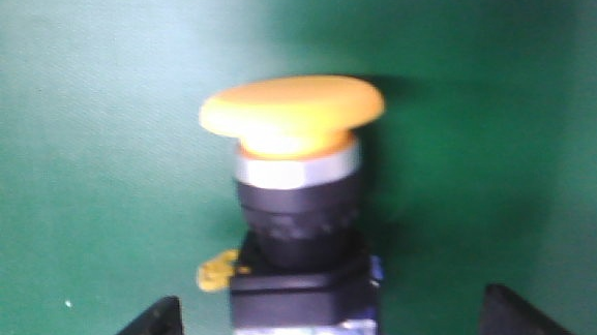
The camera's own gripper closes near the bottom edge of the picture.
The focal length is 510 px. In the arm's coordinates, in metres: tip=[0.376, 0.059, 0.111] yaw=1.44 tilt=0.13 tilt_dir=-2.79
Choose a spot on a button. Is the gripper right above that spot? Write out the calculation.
Button: at (301, 236)
Where the gripper would land: (341, 322)
Error right in the picture ≈ -0.009 m
Error up in the picture ≈ 0.020 m
Picture right, in the arm's axes = (cos(yaw), sin(yaw)) = (cos(1.44), sin(1.44)) = (0.130, 0.991)
Picture up, in the arm's axes = (-sin(yaw), cos(yaw)) = (-0.991, 0.130)
Move = error right * picture right + error up * picture up = -0.009 * (0.130, 0.991) + 0.020 * (-0.991, 0.130) = (-0.021, -0.006) m
Goal = tip + move = (0.376, 0.059) + (-0.021, -0.006) = (0.355, 0.053) m
Distance to move = sqrt((-0.021)^2 + (-0.006)^2) = 0.022 m
Lined up (within 0.02 m)? 0.022 >= 0.02, so no
